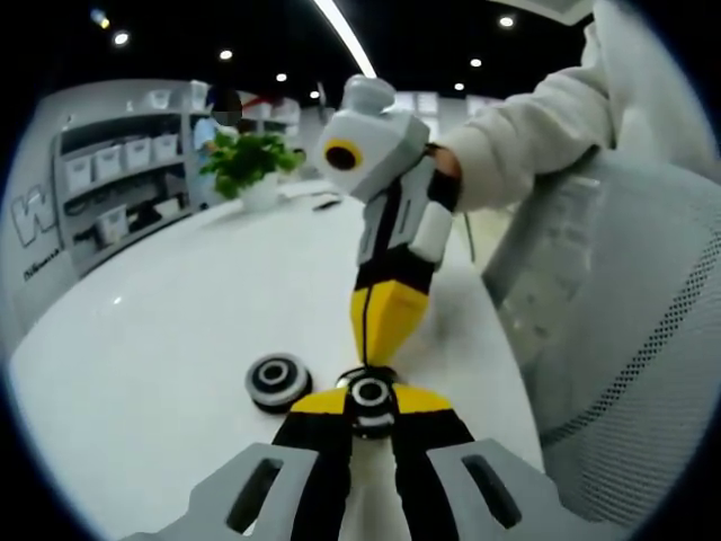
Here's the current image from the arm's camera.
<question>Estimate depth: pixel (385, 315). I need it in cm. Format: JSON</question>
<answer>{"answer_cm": 12.3}</answer>
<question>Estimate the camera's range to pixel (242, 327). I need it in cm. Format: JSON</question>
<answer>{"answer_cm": 20.5}</answer>
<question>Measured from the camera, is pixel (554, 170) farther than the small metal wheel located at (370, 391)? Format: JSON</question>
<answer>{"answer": true}</answer>
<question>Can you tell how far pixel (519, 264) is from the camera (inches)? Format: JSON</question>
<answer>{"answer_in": 9.1}</answer>
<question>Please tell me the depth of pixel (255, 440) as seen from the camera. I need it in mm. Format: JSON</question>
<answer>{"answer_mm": 107}</answer>
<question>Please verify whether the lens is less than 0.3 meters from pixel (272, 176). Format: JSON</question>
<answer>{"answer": false}</answer>
